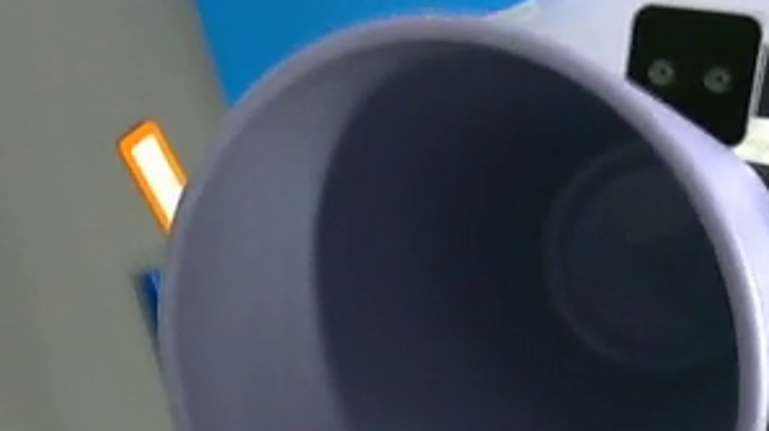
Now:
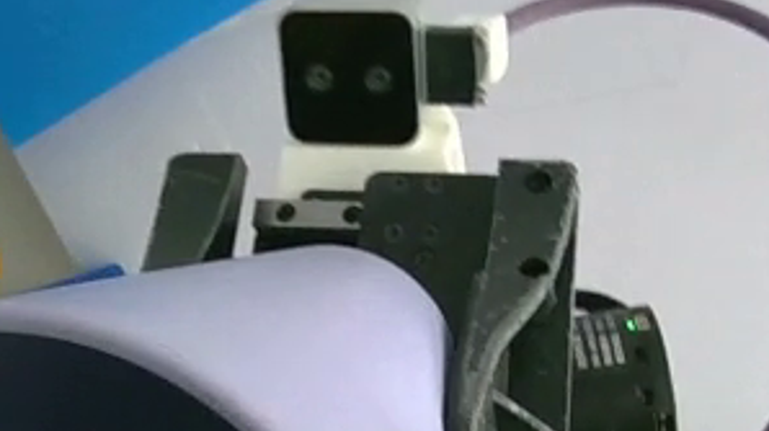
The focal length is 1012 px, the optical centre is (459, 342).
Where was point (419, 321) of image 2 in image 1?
moved
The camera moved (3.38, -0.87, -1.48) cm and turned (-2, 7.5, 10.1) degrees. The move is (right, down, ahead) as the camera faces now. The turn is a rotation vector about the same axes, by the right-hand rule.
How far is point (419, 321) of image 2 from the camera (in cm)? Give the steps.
Match in image 1: it moved, so can't triangulate
Depth: about 20.1 cm
